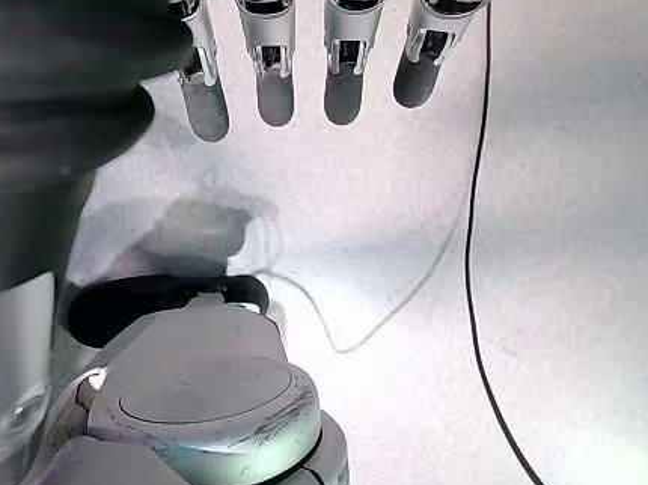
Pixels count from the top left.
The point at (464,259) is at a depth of 23.1 in.
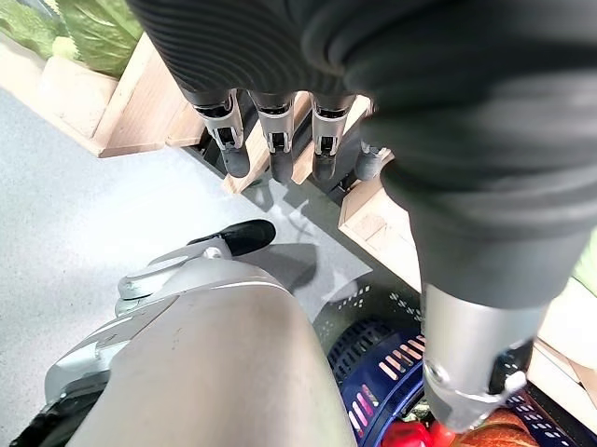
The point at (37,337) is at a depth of 23.8 in.
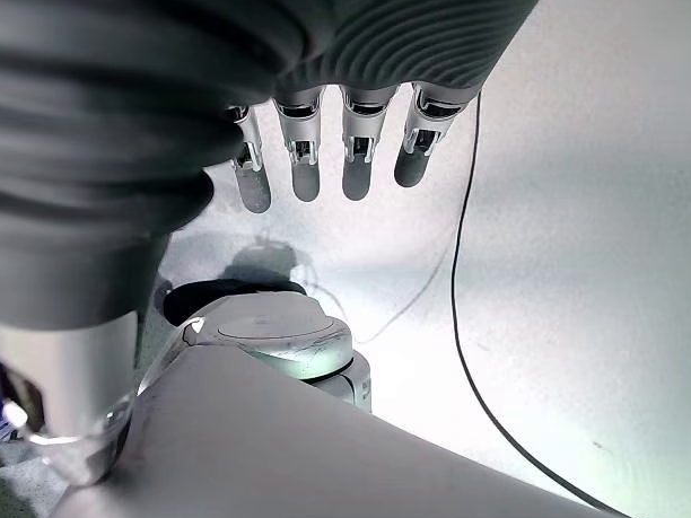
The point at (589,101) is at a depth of 25.4 in.
